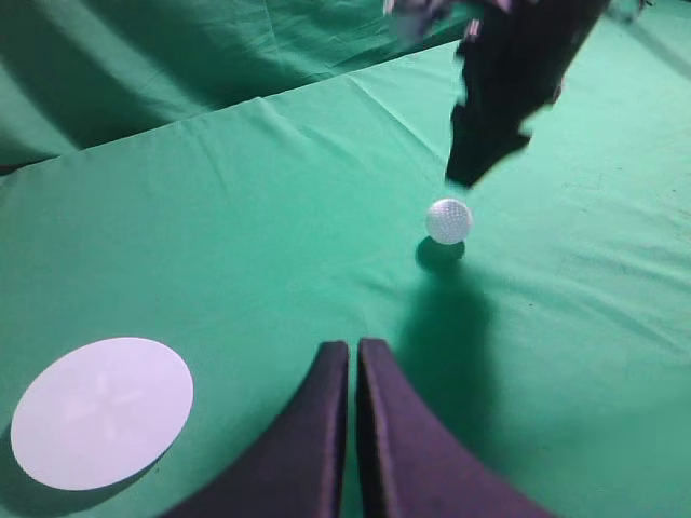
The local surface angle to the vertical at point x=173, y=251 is 90 degrees.
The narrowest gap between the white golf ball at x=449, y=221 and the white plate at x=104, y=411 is 8.9 inches.
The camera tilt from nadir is 47 degrees.
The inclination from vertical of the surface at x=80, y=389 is 83 degrees.
